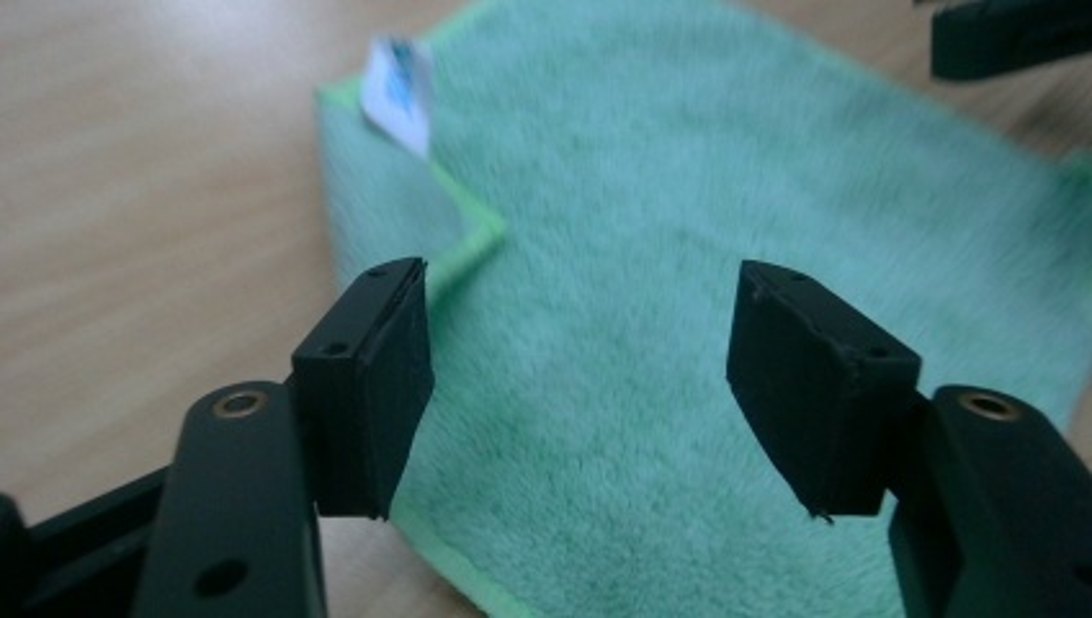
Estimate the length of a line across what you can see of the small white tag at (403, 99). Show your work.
True size ≈ 2.3 cm
Endpoints: (361, 99), (431, 99)
Apparent size = 431 − 361 = 70 px
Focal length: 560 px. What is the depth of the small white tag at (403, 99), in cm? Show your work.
Depth = focal length × true size / apparent size = 560 × 2.3 / 70 = 18.4 cm
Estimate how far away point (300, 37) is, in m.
0.21
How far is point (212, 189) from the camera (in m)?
0.18
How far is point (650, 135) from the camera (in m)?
0.21
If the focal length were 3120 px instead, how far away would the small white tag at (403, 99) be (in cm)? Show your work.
Depth = focal length × true size / apparent size = 3120 × 2.3 / 70 = 102.5 cm
